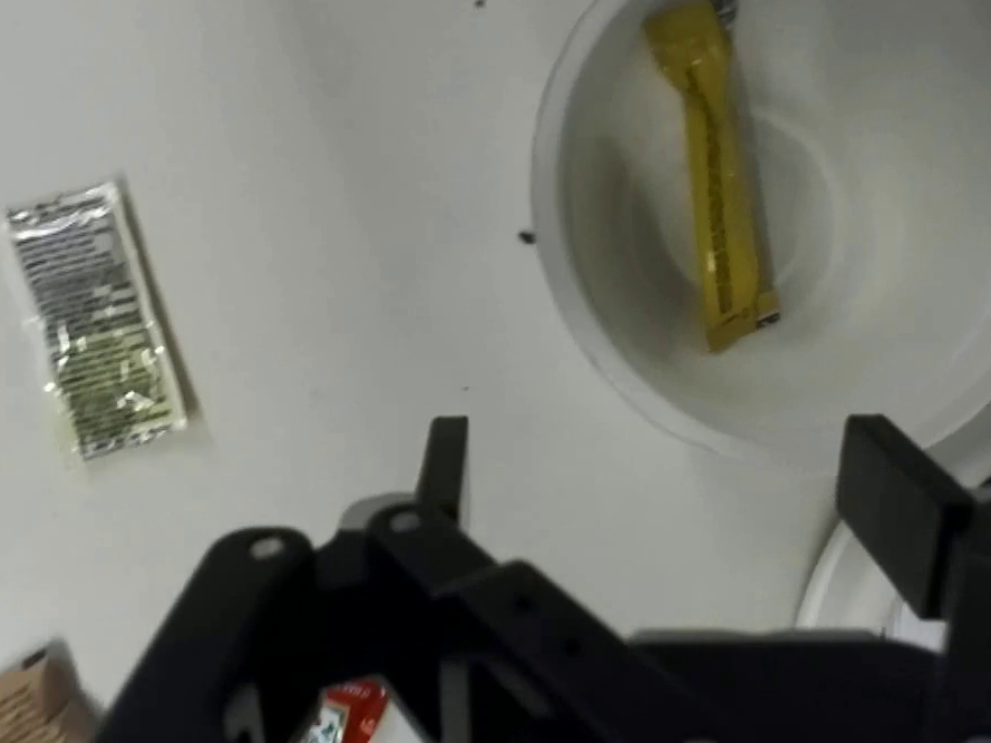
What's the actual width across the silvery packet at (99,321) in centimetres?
3.5
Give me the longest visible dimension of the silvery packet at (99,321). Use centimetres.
7.8
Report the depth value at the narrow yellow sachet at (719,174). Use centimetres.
26.1
